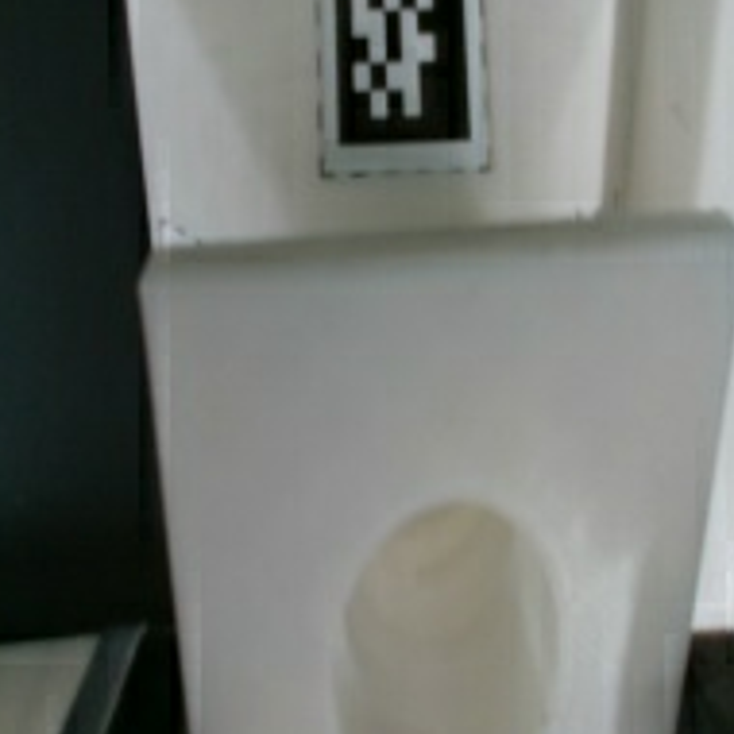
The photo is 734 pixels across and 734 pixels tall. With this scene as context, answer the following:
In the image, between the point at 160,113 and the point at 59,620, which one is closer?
the point at 160,113

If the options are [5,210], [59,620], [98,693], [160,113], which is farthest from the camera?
[59,620]

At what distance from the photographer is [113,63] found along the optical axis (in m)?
0.109

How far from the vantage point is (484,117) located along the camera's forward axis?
9.3cm

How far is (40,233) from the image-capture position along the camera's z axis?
116 millimetres

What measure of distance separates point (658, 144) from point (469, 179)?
33 millimetres

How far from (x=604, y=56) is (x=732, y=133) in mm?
20

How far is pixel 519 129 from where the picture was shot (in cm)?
9.4

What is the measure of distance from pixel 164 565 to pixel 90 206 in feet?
0.153

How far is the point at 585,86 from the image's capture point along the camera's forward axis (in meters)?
0.097

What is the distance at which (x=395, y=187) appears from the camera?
9.1cm

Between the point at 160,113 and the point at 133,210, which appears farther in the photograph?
the point at 133,210

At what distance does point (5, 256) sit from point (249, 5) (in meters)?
0.059

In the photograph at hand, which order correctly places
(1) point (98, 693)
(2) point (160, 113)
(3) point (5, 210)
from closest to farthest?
(1) point (98, 693), (2) point (160, 113), (3) point (5, 210)

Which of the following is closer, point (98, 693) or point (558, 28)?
point (98, 693)

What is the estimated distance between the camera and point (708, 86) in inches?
3.36

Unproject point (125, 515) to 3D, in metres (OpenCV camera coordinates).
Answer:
(-0.051, 0.018, 0.132)

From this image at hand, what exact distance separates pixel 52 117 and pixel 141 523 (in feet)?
0.162

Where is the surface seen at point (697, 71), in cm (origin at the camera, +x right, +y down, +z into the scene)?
(4.9, -2.4, 8.8)

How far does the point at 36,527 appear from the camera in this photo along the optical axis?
13.1cm

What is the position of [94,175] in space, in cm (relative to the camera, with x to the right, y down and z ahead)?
(-5.0, -2.0, 11.4)

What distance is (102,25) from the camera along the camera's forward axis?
107 millimetres

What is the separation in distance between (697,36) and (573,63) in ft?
0.058
